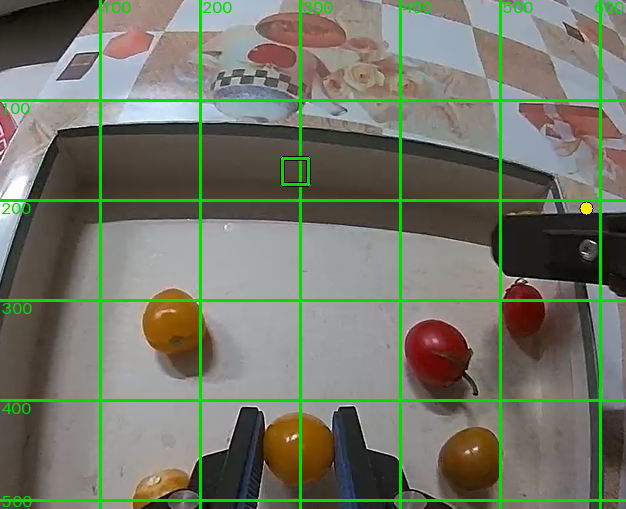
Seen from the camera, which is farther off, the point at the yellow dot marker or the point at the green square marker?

The point at the yellow dot marker

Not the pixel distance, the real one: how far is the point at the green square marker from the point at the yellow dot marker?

Around 16.4 cm

